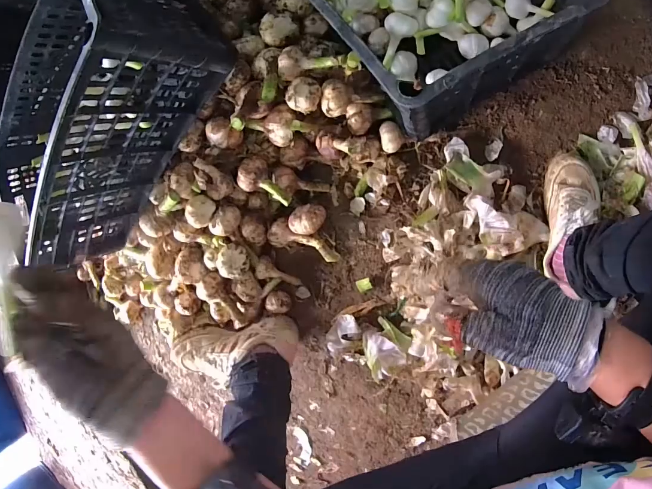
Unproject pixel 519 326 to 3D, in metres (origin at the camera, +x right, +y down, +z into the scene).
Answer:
(0.117, 0.050, 0.200)

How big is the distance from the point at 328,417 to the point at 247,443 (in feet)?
0.901

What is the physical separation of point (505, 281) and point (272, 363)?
438 millimetres

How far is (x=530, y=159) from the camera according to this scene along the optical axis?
520mm

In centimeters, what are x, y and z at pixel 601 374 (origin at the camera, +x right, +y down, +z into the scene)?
(17.0, 8.1, 17.4)

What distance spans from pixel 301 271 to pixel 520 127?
17.71 inches

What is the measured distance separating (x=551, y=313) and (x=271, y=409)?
0.436m

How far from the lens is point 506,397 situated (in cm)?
40.4

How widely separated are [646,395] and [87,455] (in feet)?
4.960

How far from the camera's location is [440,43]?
0.503 metres

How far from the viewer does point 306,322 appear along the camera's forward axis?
0.686 meters

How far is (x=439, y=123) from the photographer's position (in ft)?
1.761

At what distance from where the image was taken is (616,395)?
175mm

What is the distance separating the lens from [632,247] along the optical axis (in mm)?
294

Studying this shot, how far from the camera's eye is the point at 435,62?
504 mm

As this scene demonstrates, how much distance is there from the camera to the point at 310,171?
2.047ft

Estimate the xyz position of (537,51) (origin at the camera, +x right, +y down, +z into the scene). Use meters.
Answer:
(0.316, -0.319, 0.462)
